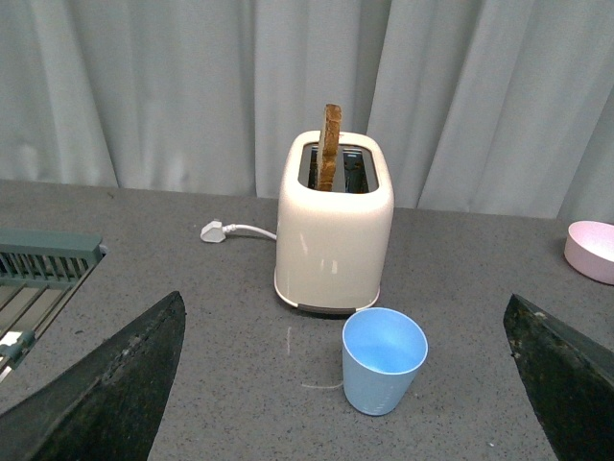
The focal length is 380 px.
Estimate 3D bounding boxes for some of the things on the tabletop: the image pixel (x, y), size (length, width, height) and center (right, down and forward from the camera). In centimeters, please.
1. light blue cup: [384, 350]; [7.8, 7.6, 8.4]; [7.1, 13.5, 37.6] cm

